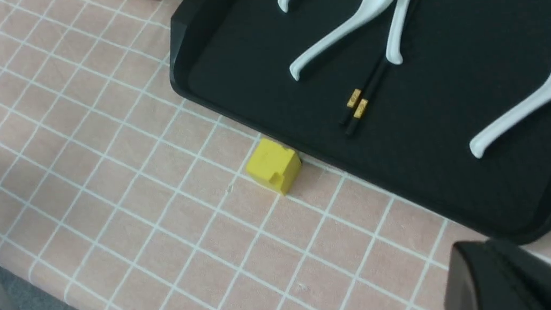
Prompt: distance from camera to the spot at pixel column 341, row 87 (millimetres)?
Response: 477

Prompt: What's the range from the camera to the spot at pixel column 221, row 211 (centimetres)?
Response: 46.3

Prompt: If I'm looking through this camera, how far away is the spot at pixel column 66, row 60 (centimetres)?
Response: 58.3

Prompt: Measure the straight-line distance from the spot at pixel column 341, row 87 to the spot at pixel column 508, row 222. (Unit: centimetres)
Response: 19.4

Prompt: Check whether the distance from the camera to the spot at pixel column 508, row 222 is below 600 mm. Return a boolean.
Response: true

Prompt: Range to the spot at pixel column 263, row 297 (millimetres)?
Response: 423

